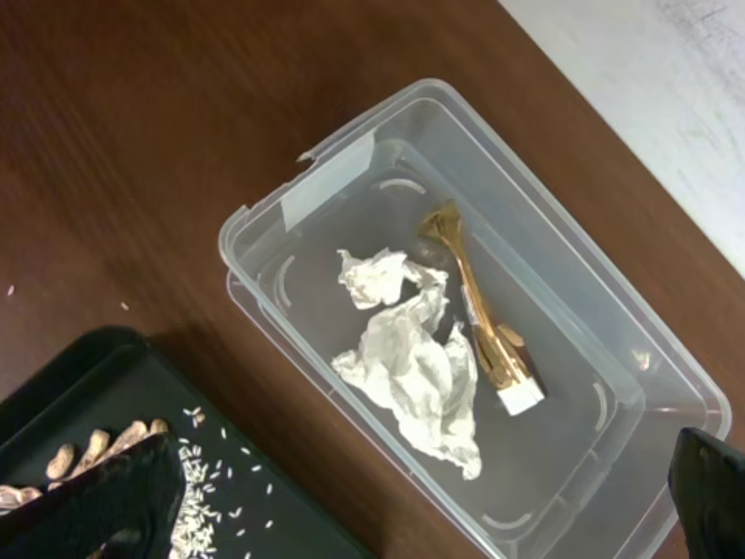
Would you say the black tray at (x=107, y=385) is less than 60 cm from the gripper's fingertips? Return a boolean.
True

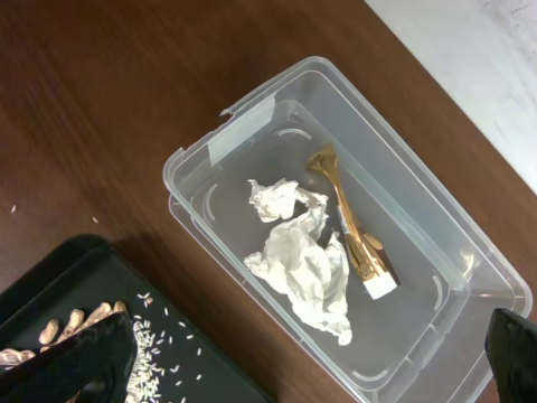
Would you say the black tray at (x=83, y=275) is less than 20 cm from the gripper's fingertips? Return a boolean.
False

